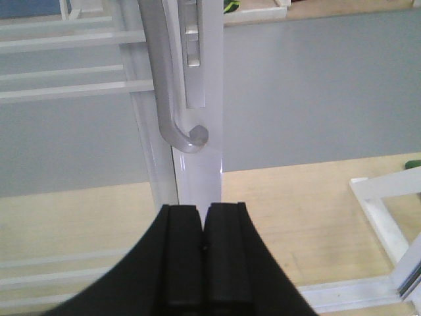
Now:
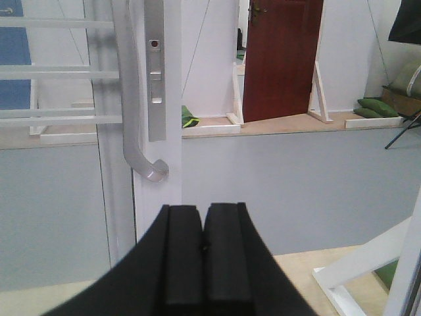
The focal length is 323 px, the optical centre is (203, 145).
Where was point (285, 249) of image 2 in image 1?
[322, 157]
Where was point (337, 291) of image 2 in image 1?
[372, 202]
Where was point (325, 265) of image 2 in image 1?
[364, 175]
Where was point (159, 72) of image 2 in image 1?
[196, 31]
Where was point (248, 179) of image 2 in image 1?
[291, 77]
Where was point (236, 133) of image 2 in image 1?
[281, 18]
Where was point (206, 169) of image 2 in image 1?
[246, 65]
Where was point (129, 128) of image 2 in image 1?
[163, 108]
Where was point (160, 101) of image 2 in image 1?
[197, 63]
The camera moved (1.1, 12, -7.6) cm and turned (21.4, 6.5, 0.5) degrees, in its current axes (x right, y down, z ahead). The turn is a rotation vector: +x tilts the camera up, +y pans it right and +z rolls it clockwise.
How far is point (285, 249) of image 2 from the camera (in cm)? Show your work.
Match in image 1: (322, 157)
Lens distortion: small
With the camera's turn undone = (322, 157) rotated by (-21.4, -6.5, -0.5) degrees = (291, 282)
Disparity in y = 282 - 249 = 33 px
Pixels from centre = 282 - 145 = 137 px
Depth = (focal length · move down - pixels from centre · move ahead) / disparity = (323 · 12 - 137 · (-7.6)) / 33 = (3876 - (-1041.2)) / 33 = 4917.2 / 33 = 149.0 cm
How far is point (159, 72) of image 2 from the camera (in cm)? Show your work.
Match in image 1: (196, 31)
Lens distortion: small
With the camera's turn undone = (196, 31) rotated by (-21.4, -6.5, -0.5) degrees = (160, 156)
Disparity in y = 156 - 72 = 84 px
Pixels from centre = 156 - 145 = 11 px
Depth = (focal length · move down - pixels from centre · move ahead) / disparity = (323 · 12 - 11 · (-7.6)) / 84 = (3876 - (-83.6)) / 84 = 3959.6 / 84 = 47.1 cm
